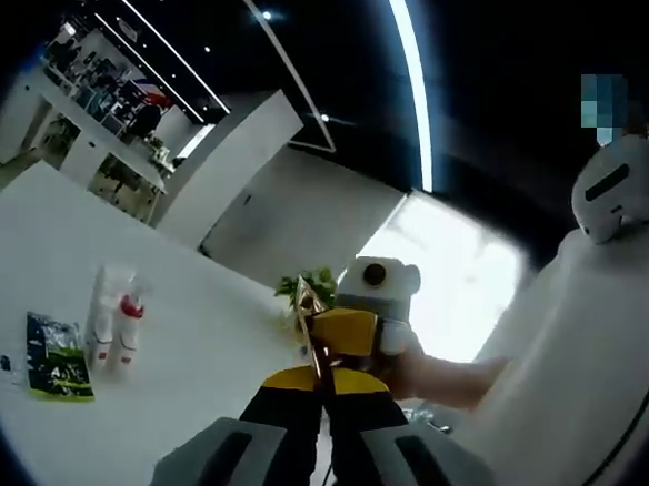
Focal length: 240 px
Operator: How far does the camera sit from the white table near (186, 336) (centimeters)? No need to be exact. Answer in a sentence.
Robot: The distance from the camera to the white table near (186, 336) is 51 cm.
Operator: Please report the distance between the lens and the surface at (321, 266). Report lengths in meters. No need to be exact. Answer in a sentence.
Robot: Looking through the camera, the surface at (321, 266) is about 2.74 m away.
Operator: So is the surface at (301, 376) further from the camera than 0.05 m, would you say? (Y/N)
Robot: Y
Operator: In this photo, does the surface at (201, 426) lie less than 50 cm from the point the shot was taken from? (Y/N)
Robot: Y
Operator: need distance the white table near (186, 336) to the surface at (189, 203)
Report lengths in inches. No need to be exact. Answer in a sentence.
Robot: The direct distance between the white table near (186, 336) and the surface at (189, 203) works out to 94 in.
